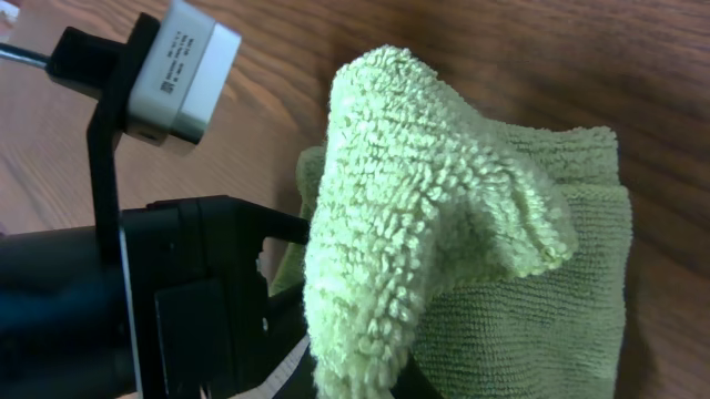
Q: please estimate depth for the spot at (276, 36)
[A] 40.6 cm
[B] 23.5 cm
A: B
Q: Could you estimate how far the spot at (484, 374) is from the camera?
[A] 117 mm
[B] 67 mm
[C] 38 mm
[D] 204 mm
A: A
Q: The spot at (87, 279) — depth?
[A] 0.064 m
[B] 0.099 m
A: B
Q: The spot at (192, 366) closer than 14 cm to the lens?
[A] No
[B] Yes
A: B
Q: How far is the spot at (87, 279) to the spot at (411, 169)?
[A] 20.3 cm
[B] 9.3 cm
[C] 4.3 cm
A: B
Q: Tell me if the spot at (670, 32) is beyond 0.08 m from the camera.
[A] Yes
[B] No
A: A
